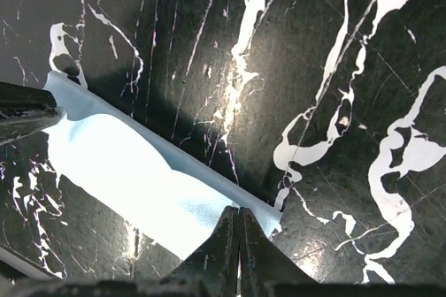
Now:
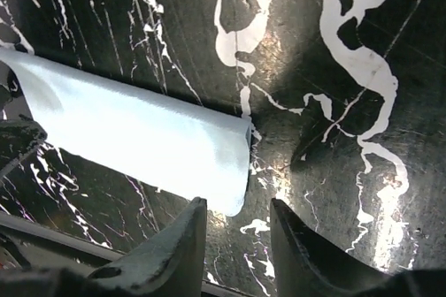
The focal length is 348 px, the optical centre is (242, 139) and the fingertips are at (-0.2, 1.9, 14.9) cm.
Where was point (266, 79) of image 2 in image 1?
[308, 189]
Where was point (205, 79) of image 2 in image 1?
[251, 170]
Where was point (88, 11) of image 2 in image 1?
[165, 81]
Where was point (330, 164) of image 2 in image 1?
[334, 269]
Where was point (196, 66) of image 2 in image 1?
[248, 158]
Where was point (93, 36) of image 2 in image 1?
[159, 100]
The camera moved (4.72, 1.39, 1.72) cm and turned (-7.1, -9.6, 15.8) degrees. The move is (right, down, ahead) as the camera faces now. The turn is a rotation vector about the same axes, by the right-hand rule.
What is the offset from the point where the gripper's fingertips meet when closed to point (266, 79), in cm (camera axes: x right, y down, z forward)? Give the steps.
In image 1: (308, 189)
Lens distortion: small
Without the rotation = (308, 189) rotated by (7.1, 9.6, -15.8) degrees = (375, 118)
Shift in x = 375 - 266 = 109 px
Pixels from centre = 375 - 242 = 133 px
Depth = (focal length * move right - pixels from centre * move ahead) / shift = (348 * 4.72 - 133 * 1.72) / 109 = (1642.56 - 228.76) / 109 = 1413.8 / 109 = 13.0 cm
Right of the camera = (x - centre x) * depth / focal length = (266 - 242) * 13.0 / 348 = 0.9 cm
Down from the camera = (y - centre y) * depth / focal length = (79 - 139) * 13.0 / 348 = -2.2 cm
From the fingertips = (right, down, depth) - fingertips = (0.9, -2.2, 13.0) - (-0.2, 1.9, 14.9) = (1.1, -4.1, -1.9) cm
Would the fingertips close on that exact spot? no
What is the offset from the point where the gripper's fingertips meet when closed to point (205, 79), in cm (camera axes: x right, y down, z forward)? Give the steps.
In image 1: (251, 170)
Lens distortion: small
Without the rotation = (251, 170) rotated by (7.1, 9.6, -15.8) degrees = (312, 116)
Shift in x = 312 - 205 = 107 px
Pixels from centre = 312 - 242 = 70 px
Depth = (focal length * move right - pixels from centre * move ahead) / shift = (348 * 4.72 - 70 * 1.72) / 107 = (1642.56 - 120.4) / 107 = 1522.16 / 107 = 14.2 cm
Right of the camera = (x - centre x) * depth / focal length = (205 - 242) * 14.2 / 348 = -1.5 cm
Down from the camera = (y - centre y) * depth / focal length = (79 - 139) * 14.2 / 348 = -2.4 cm
From the fingertips = (right, down, depth) - fingertips = (-1.5, -2.4, 14.2) - (-0.2, 1.9, 14.9) = (-1.3, -4.3, -0.7) cm
Would the fingertips close on that exact spot? no
